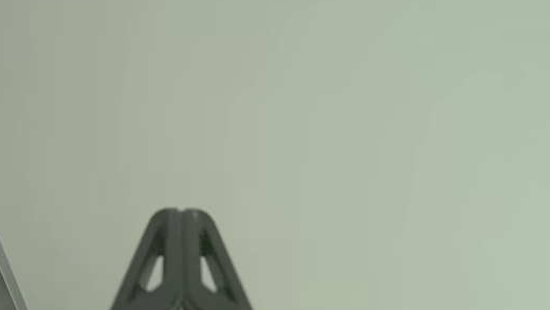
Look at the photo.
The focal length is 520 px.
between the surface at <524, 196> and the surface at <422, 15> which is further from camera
The surface at <524, 196>
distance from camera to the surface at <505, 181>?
Around 66.1 cm
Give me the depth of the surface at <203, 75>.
Around 59.5 cm
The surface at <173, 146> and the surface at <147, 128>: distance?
Around 3.9 cm
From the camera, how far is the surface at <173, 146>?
Around 63.5 cm
